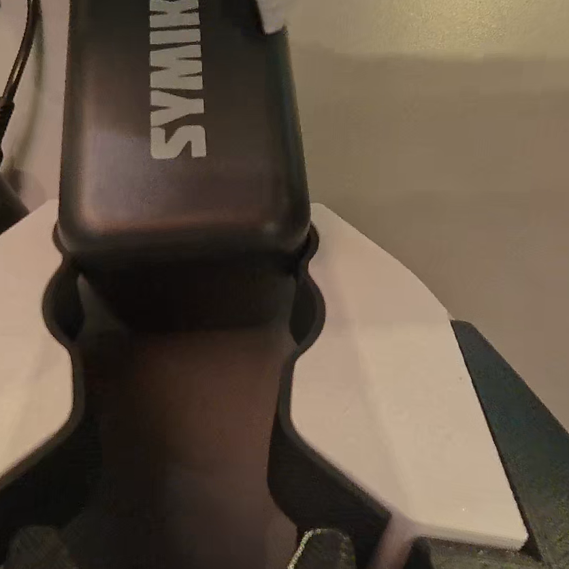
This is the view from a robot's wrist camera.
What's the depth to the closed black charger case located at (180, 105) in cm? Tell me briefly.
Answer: It's roughly 10.1 centimeters from the lens.
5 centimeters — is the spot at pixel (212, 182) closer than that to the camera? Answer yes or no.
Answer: no
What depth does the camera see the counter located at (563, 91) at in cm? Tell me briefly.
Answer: 18.5 centimeters or so.
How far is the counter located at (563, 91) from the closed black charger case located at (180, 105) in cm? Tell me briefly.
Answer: Around 13.7 centimeters.
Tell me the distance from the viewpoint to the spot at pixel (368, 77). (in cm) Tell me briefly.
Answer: It's 18.0 centimeters away.
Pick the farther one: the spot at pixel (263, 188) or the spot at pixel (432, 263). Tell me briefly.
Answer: That would be the spot at pixel (432, 263).
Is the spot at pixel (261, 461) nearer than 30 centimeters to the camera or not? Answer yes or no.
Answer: yes
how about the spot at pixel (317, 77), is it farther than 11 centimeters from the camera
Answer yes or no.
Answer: yes
